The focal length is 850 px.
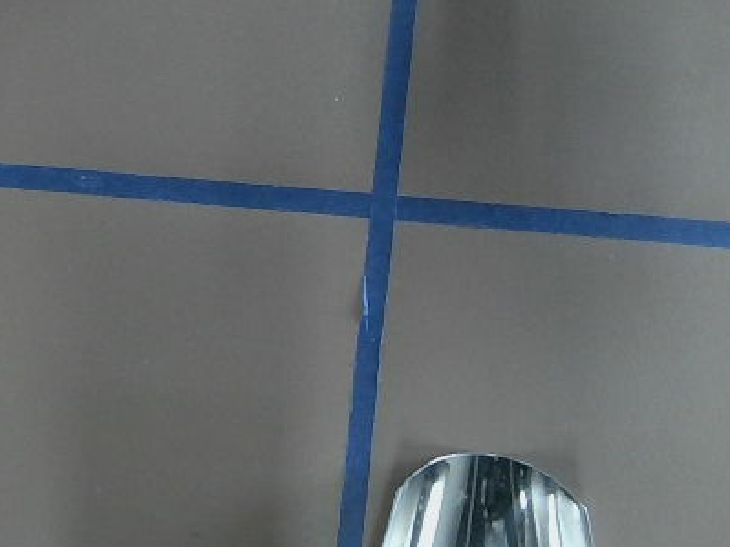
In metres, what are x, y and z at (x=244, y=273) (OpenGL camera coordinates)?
(-0.049, 0.000, -0.342)

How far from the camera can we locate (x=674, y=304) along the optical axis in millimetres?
338

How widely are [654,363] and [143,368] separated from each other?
0.204 m

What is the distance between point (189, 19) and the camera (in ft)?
1.151

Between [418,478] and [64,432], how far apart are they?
5.72 inches

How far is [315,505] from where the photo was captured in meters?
0.334

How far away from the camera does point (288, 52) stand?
34.9 centimetres

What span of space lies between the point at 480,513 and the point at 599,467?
0.053m

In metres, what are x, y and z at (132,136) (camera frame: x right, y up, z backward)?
(-0.095, 0.056, -0.348)

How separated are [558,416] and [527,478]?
29 millimetres

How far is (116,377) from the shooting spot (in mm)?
340

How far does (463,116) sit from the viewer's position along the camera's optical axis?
0.346 meters

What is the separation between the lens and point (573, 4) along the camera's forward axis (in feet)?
1.144

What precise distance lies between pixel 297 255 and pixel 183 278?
0.047 metres

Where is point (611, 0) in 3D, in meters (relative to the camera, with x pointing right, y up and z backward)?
(0.097, 0.107, -0.348)

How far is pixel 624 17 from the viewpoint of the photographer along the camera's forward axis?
348mm

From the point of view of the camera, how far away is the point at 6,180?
13.66 inches

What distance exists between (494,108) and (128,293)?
0.543 ft
